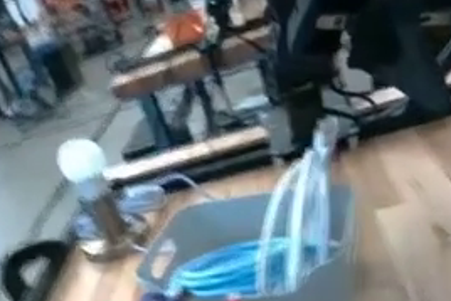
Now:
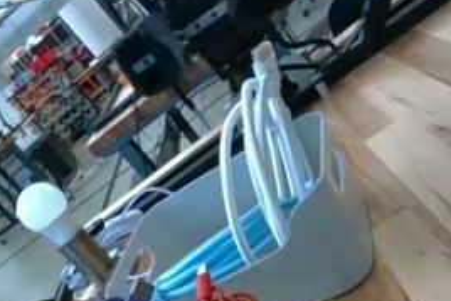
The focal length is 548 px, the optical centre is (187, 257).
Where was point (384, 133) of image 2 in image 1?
[393, 210]
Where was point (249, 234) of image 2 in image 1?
[269, 268]
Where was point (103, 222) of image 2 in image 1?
[123, 185]
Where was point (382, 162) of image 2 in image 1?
[384, 236]
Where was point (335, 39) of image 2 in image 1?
[374, 96]
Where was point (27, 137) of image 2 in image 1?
[40, 36]
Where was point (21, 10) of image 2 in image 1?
out of view
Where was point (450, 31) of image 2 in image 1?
out of view
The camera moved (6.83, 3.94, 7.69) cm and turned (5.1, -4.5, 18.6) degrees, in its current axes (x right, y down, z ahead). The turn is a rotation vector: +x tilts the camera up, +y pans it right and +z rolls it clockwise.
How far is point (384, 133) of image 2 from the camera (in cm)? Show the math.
Same point in image 1: (393, 210)
Lens distortion: small
With the camera's turn undone = (393, 210) rotated by (-5.1, 4.5, -18.6) degrees = (422, 186)
Disparity in y = 186 - 133 = 53 px
Pixels from centre = 186 - 257 = -71 px
Depth = (focal length * move down - pixels from centre * move ahead) / disparity = (548 * 3.94 - (-71) * 7.69) / 53 = (2159.12 - (-545.99)) / 53 = 2705.11 / 53 = 51.0 cm
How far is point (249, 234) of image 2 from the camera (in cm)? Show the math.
Same point in image 1: (269, 268)
Lens distortion: small
With the camera's turn undone = (269, 268) rotated by (-5.1, 4.5, -18.6) degrees = (320, 282)
Disparity in x = 320 - 249 = 71 px
Pixels from centre = 320 - 187 = 133 px
Depth = (focal length * move right - pixels from centre * move ahead) / disparity = (548 * 6.83 - 133 * 7.69) / 71 = (3742.84 - 1022.77) / 71 = 2720.07 / 71 = 38.3 cm
